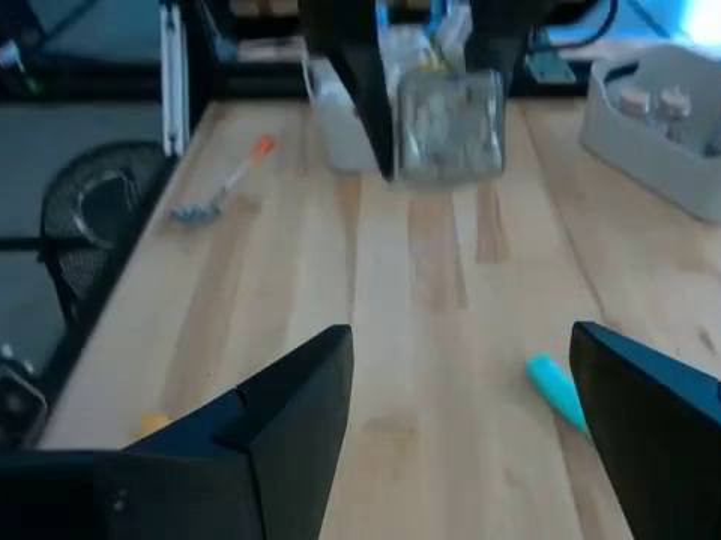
How far should the hand move laterally to line up with the grey container at (715,185), in centimeters?
=> right by 24.2 cm
The grey container at (715,185) — how far ahead of the fingertips along the approach axis, in centimeters?
=> around 33.0 cm
